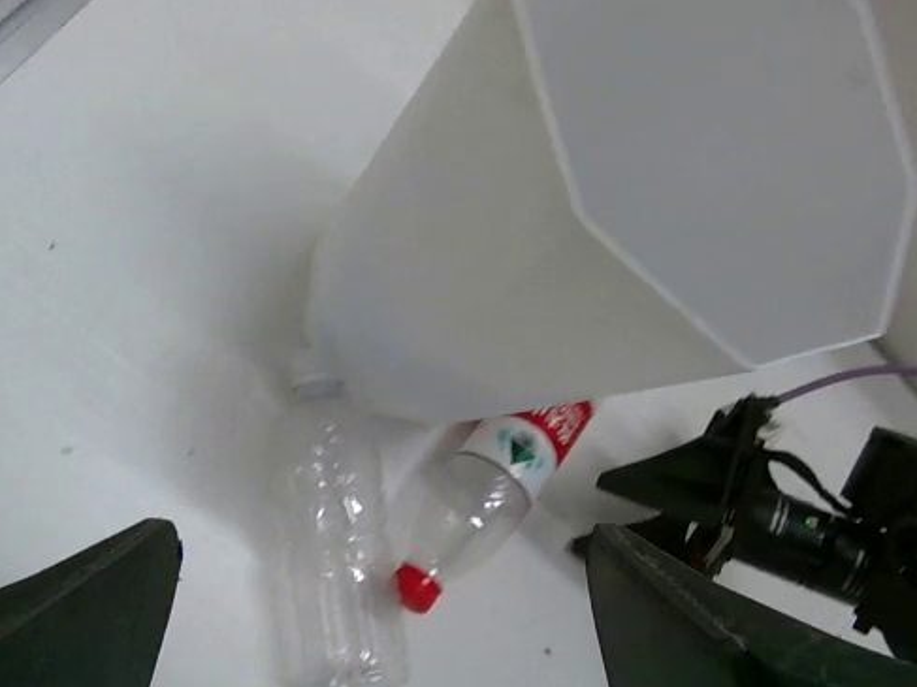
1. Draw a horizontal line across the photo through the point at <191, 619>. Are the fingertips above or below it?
above
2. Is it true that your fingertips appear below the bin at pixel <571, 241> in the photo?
yes
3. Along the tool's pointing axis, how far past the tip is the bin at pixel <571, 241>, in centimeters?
12.6 centimeters
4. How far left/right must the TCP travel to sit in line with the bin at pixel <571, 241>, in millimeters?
59 millimeters right
